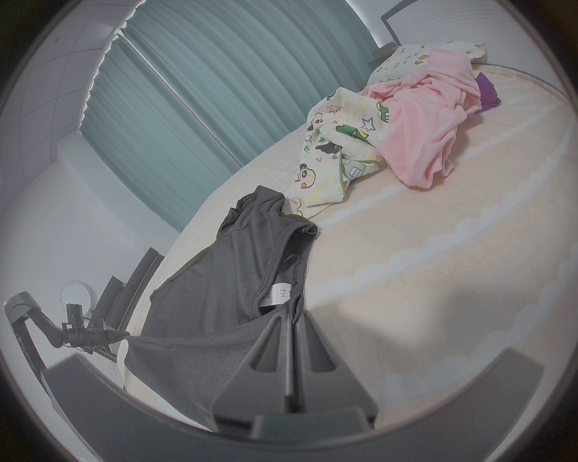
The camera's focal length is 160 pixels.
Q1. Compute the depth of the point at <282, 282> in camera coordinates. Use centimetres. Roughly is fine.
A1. 14 centimeters

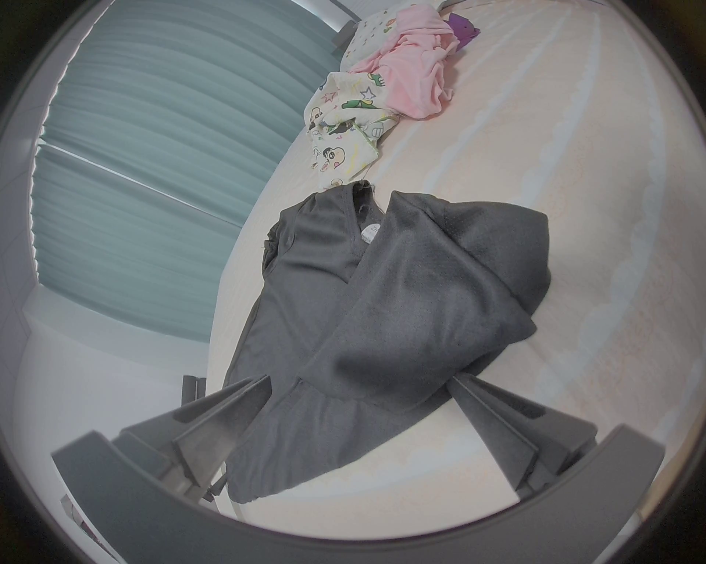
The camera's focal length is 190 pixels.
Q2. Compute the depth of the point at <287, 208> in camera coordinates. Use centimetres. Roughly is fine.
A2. 39 centimeters

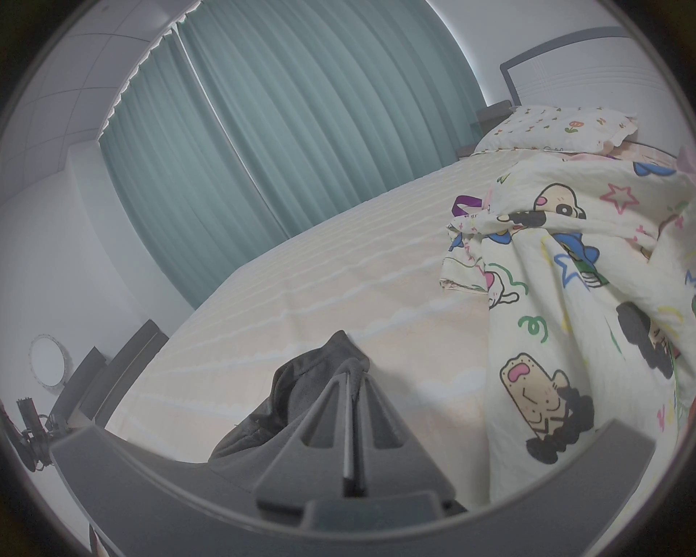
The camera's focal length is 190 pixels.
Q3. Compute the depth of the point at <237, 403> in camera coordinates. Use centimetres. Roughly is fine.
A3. 17 centimeters

